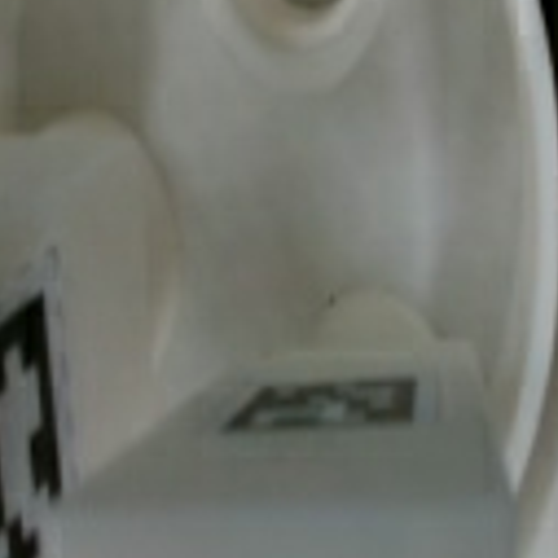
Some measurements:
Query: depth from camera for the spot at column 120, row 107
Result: 13.1 cm
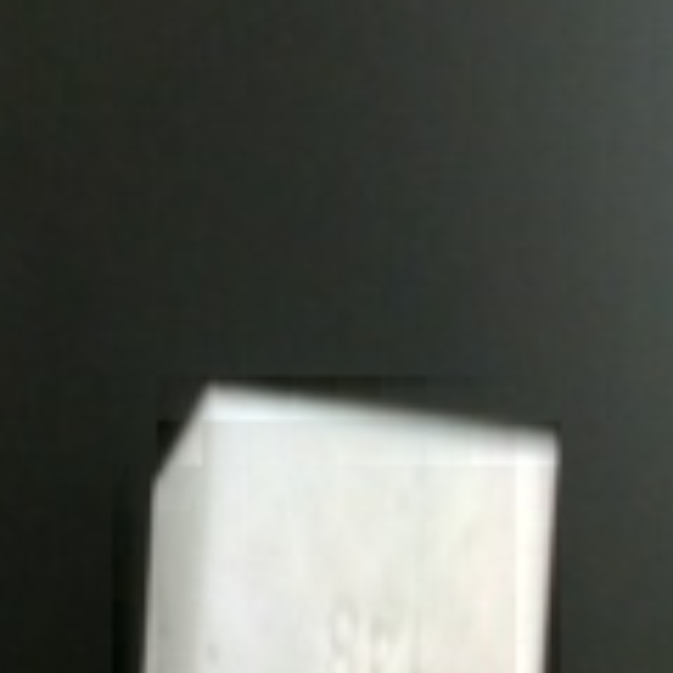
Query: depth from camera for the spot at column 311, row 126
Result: 11.5 cm
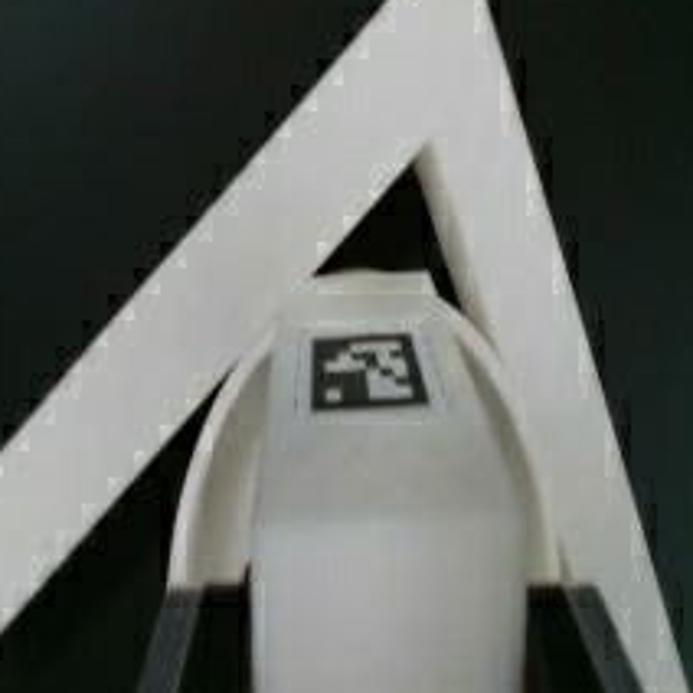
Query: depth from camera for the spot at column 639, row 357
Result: 16.8 cm
